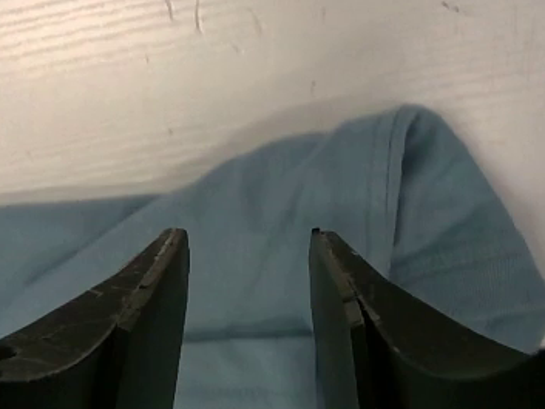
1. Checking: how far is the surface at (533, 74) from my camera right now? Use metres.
0.208
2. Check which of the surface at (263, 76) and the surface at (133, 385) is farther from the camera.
surface at (263, 76)
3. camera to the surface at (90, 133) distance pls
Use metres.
0.232
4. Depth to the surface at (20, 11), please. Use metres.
0.223
